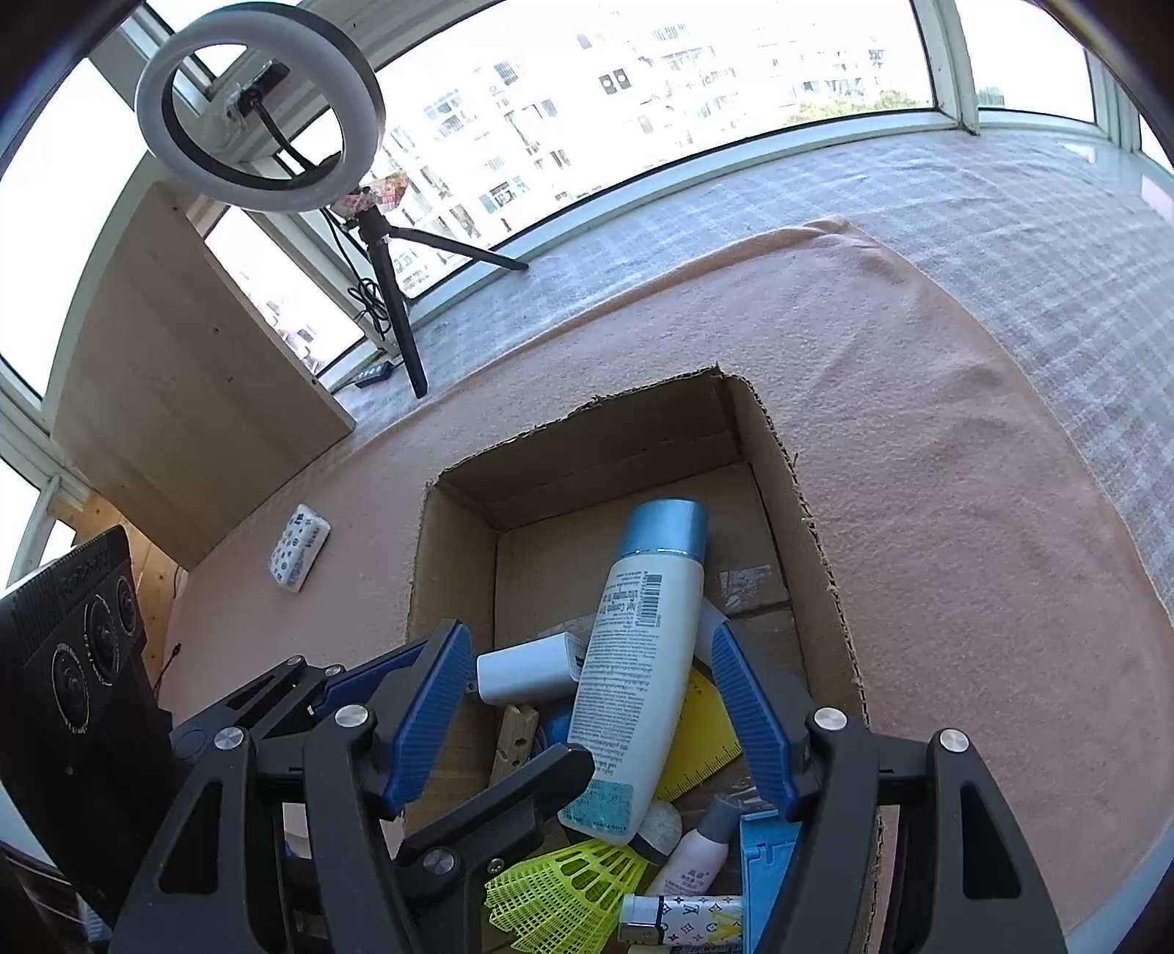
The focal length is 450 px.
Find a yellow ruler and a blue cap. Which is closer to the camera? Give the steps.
Yellow ruler: at (706, 746), depth ~ 16.6 cm
Blue cap: at (658, 525), depth ~ 19.0 cm
Compare the depths: 16.6 < 19.0
Closer: yellow ruler
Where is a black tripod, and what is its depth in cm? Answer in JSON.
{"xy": [376, 230], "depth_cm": 33.6}
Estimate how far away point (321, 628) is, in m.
0.32
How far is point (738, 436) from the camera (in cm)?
21.4
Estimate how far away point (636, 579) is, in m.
0.18
